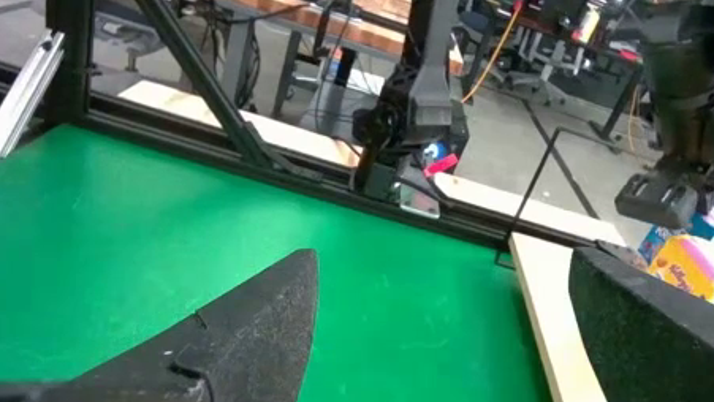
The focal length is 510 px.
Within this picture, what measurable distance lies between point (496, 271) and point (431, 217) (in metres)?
0.101

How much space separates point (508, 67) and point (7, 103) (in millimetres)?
3683

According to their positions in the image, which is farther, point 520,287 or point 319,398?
point 520,287

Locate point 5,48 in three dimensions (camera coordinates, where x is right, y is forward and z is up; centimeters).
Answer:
(-163.1, 254.6, 71.6)

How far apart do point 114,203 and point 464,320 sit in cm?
35.4

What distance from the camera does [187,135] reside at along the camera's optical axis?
0.636 m

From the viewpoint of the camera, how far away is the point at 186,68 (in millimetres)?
572

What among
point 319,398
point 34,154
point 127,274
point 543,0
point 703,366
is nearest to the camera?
point 703,366

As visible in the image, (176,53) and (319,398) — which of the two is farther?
(176,53)

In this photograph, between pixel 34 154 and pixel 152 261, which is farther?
pixel 34 154

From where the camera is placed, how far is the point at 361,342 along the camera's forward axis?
0.443m

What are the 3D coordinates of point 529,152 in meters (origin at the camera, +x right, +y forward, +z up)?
(1.131, 3.276, 0.316)

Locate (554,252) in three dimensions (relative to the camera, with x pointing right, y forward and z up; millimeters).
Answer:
(228, 575, -59)

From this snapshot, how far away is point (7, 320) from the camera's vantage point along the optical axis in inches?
14.83

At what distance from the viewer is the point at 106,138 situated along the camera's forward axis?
610 mm

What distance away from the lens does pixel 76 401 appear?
0.136ft

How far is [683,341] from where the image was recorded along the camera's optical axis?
67 mm

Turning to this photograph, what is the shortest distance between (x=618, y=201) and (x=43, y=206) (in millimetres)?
501

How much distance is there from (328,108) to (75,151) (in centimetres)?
203.3

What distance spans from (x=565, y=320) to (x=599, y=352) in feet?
1.374

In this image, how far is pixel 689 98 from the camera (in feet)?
1.194

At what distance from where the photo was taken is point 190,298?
1.435 feet

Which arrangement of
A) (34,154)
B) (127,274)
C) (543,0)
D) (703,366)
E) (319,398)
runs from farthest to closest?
(543,0), (34,154), (127,274), (319,398), (703,366)
